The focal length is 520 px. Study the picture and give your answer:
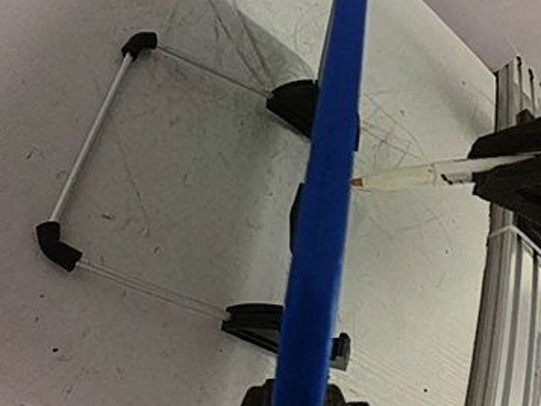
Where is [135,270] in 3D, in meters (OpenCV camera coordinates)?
(-0.067, 0.034, 0.252)

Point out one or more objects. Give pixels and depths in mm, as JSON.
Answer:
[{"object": "blue strip", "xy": [334, 120], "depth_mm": 68}]

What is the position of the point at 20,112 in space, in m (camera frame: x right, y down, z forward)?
(-0.131, -0.044, 0.245)

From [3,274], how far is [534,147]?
23.6cm

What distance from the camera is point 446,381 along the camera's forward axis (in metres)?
0.346

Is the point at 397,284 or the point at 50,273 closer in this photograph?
the point at 50,273

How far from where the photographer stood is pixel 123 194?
0.868ft

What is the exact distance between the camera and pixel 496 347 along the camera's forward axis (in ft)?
1.249

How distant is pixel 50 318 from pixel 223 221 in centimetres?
11.4

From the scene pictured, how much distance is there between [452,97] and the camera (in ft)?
1.712

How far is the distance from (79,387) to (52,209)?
8.5 centimetres

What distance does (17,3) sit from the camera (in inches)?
10.44

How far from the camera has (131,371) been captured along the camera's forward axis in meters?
0.230

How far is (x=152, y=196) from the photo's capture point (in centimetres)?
27.4

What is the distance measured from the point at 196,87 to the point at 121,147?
7.3cm

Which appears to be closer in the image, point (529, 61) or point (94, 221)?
point (94, 221)

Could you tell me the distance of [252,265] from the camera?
0.960 ft

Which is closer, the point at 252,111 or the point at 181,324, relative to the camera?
the point at 181,324
